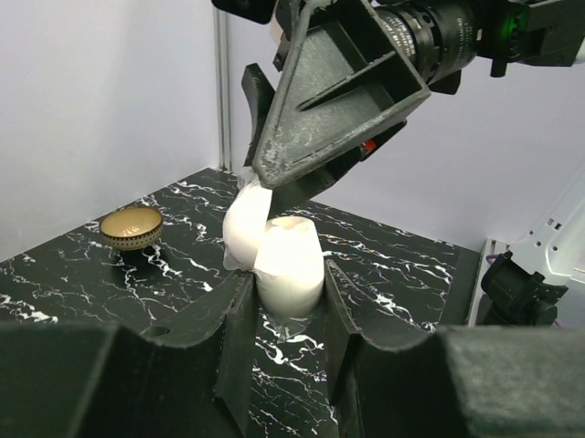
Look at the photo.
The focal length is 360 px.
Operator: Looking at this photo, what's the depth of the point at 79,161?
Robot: approx. 27.4 in
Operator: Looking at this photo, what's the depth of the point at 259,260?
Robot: approx. 4.8 in
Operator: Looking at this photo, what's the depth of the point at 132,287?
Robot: approx. 23.4 in
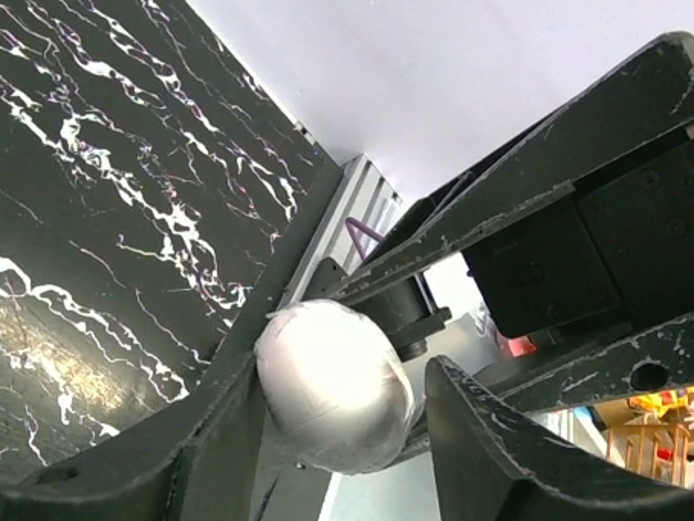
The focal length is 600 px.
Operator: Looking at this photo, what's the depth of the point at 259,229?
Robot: approx. 24.2 in
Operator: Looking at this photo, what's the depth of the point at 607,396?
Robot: approx. 6.1 in
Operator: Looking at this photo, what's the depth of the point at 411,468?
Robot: approx. 25.4 in
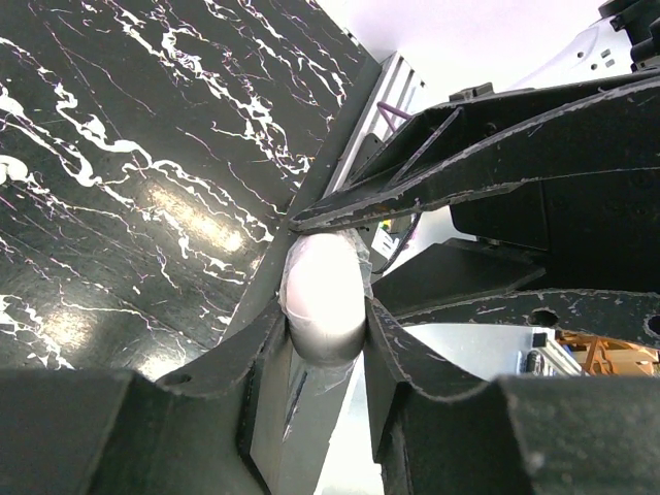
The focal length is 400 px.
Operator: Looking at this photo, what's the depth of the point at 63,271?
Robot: approx. 12.6 in
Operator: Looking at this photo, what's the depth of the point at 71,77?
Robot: approx. 14.2 in
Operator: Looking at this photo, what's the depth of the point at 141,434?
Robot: approx. 1.4 in
